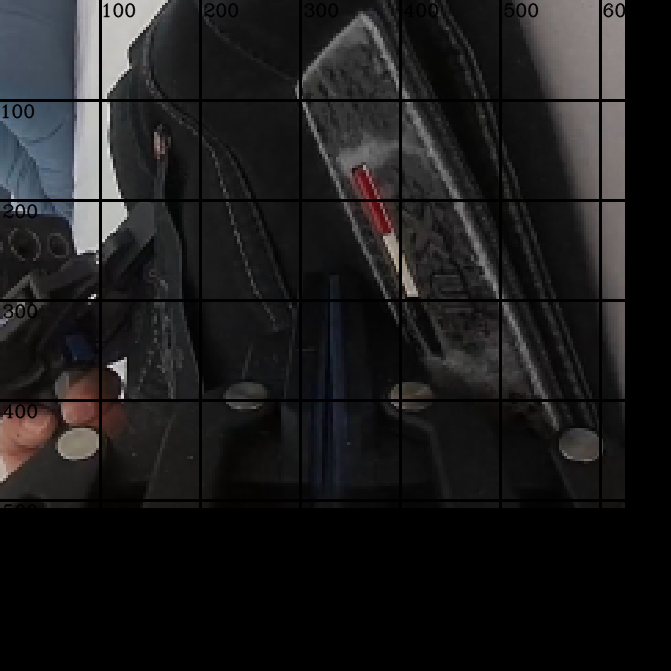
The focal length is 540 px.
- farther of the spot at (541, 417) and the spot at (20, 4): The spot at (20, 4)
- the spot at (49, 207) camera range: 1.093 m
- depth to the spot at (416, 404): 0.086 m
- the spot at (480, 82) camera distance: 0.093 m
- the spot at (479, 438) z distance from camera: 0.076 m
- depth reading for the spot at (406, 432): 0.083 m
